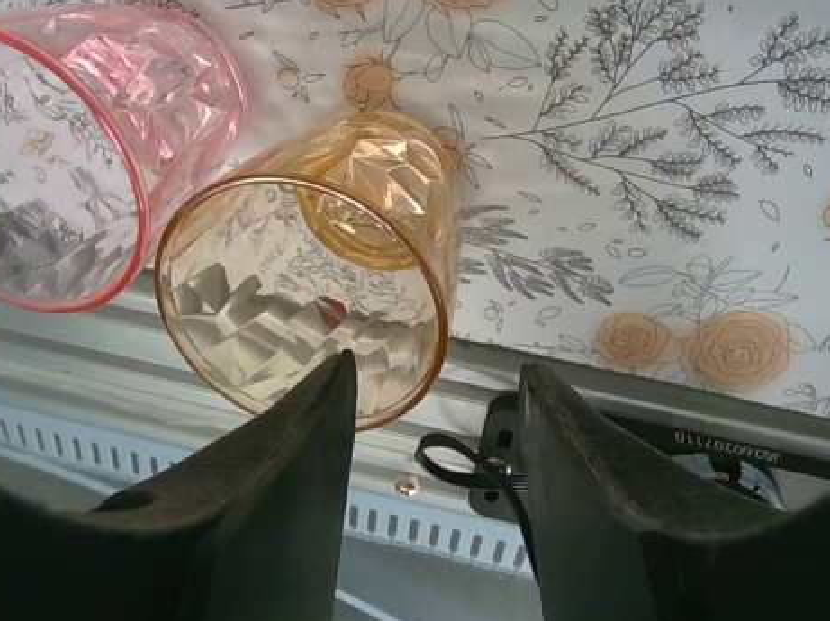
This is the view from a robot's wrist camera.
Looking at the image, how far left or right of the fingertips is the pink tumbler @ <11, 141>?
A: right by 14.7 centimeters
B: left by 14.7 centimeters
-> B
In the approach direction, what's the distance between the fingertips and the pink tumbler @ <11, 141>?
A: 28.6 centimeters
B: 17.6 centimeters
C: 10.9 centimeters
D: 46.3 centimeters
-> C
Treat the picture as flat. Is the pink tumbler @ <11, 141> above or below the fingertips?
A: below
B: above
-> B
